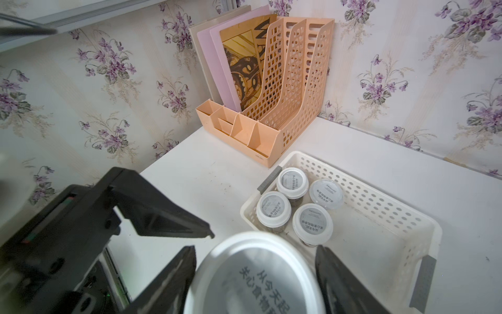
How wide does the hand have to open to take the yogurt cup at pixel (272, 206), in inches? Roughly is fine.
3 inches.

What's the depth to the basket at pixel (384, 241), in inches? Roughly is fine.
14 inches.

